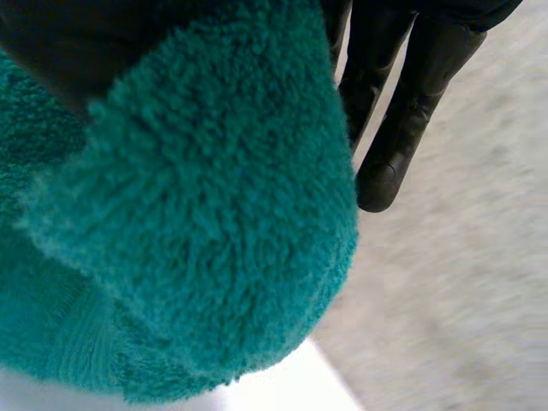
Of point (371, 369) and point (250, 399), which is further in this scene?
point (371, 369)

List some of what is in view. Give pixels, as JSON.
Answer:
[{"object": "green cloth", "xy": [197, 213]}]

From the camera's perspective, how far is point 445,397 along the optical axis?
45.1 cm

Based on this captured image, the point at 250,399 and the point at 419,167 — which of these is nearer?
the point at 250,399

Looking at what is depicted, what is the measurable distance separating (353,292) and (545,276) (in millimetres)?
251

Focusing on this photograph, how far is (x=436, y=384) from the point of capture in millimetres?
458

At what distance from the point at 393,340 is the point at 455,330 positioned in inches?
3.31

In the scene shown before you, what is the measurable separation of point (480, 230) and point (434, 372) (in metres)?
0.209

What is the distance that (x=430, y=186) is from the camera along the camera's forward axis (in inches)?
20.23

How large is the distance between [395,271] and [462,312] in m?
0.102

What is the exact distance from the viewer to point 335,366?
1.685 feet

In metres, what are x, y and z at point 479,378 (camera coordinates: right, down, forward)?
(0.276, 0.231, 0.441)

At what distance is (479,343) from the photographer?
449mm

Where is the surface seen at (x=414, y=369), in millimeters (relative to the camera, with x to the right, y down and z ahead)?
(203, 235, 472)

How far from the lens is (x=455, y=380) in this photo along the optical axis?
450 mm

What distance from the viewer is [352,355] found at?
50.8 centimetres

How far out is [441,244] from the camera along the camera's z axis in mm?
491
